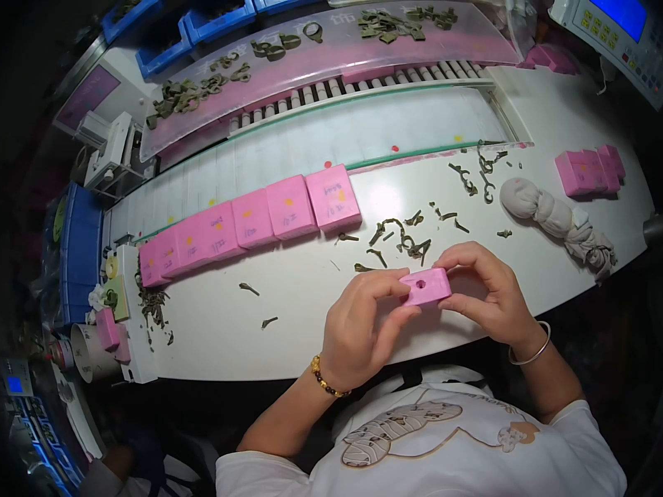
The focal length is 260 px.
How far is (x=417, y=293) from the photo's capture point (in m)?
0.233

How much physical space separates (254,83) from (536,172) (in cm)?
43.6

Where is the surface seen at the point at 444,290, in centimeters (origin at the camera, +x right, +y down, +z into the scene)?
(10.9, 4.1, 22.7)

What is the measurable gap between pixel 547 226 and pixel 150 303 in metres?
0.644

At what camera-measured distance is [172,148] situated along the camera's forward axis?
1.336 feet

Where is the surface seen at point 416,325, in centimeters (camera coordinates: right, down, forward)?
(10.4, 9.5, 29.3)

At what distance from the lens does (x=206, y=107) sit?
0.940 ft

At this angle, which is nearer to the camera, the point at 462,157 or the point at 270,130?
the point at 462,157

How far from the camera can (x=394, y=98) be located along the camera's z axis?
13.28 inches

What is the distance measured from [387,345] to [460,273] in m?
0.126

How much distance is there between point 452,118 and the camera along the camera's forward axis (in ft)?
1.029

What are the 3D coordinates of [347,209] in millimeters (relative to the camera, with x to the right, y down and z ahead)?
(19, -46, 298)

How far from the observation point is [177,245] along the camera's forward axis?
337 mm

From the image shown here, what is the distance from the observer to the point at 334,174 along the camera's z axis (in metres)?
0.307

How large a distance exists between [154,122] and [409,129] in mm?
398

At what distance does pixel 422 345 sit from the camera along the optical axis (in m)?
0.286

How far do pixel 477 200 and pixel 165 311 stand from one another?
525mm

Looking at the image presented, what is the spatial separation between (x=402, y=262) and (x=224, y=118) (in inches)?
15.32

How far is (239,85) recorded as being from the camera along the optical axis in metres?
0.280
